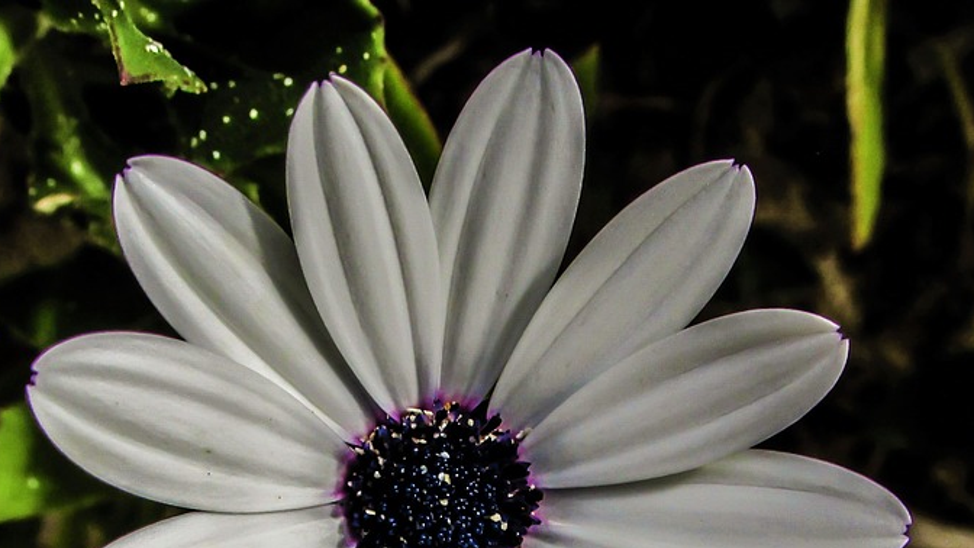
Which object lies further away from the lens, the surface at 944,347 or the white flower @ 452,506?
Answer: The surface at 944,347
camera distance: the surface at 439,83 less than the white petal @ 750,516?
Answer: No
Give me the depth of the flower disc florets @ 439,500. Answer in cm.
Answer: 12.5 centimetres
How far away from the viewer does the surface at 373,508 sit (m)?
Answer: 0.125 metres
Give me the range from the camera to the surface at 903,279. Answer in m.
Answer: 0.166 metres
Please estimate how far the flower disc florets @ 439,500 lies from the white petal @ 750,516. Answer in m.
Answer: 0.022 metres
